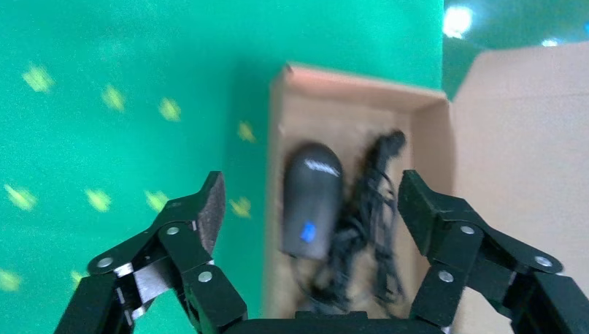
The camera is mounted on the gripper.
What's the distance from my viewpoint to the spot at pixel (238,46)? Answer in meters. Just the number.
0.306
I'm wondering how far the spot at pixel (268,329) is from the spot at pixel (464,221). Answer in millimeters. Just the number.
79
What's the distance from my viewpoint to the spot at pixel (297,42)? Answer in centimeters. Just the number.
33.4
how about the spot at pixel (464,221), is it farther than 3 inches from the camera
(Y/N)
Y
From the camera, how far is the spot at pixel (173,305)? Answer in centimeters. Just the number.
25.8
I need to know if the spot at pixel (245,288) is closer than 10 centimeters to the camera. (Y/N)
N
